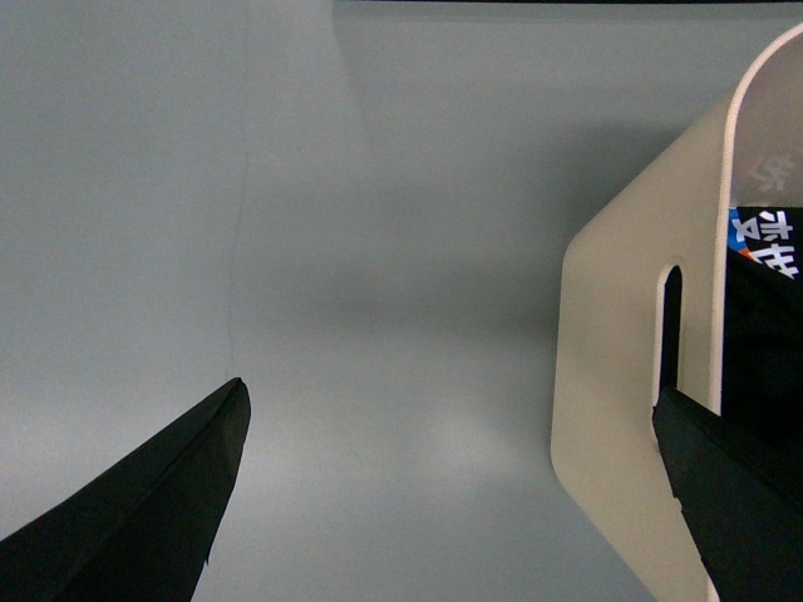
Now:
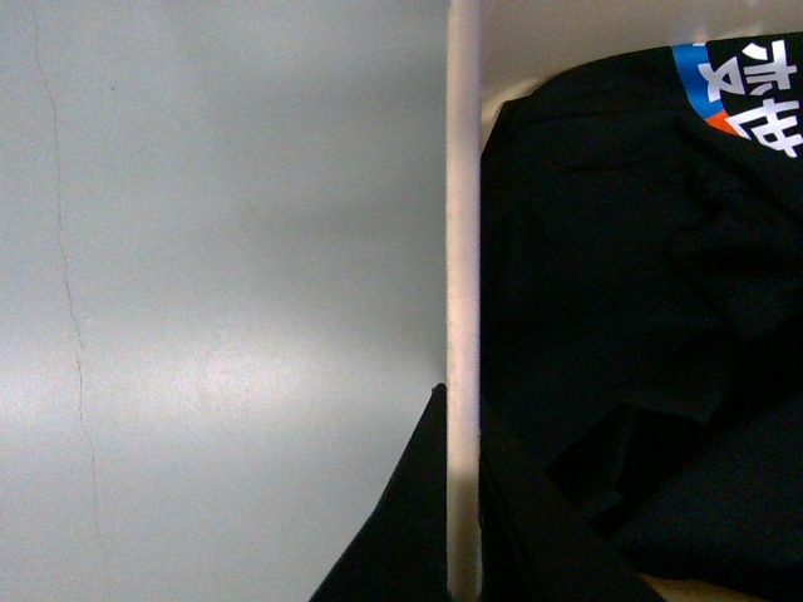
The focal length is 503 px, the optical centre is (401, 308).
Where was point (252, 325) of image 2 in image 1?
[395, 346]
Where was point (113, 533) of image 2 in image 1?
[245, 533]
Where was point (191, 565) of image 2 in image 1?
[315, 570]
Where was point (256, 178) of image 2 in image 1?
[409, 223]
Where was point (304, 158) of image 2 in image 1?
[450, 211]
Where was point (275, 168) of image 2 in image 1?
[426, 217]
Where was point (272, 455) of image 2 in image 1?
[403, 466]
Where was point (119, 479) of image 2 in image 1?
[258, 480]
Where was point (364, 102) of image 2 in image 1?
[502, 171]
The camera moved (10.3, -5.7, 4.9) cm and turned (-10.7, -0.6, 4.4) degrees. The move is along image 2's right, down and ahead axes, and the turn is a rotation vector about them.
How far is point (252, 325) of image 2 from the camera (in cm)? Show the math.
In image 1: (395, 346)
Lens distortion: small
With the camera's turn undone = (395, 346) rotated by (10.7, 0.6, -4.4) degrees = (400, 252)
Disparity in x = 400 - 252 = 148 px
Pixels from centre = 400 - 401 = -1 px
Depth = (focal length * move right - pixels from centre * move ahead) / disparity = (503 * 10.3 - (-1) * 4.9) / 148 = (5180.9 - (-4.9)) / 148 = 5185.8 / 148 = 35.0 cm
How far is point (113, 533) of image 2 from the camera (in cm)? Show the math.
In image 1: (245, 533)
Lens distortion: small
With the camera's turn undone = (245, 533) rotated by (10.7, 0.6, -4.4) degrees = (274, 438)
Disparity in x = 274 - 113 = 161 px
Pixels from centre = 274 - 401 = -127 px
Depth = (focal length * move right - pixels from centre * move ahead) / disparity = (503 * 10.3 - (-127) * 4.9) / 161 = (5180.9 - (-622.3)) / 161 = 5803.2 / 161 = 36.0 cm
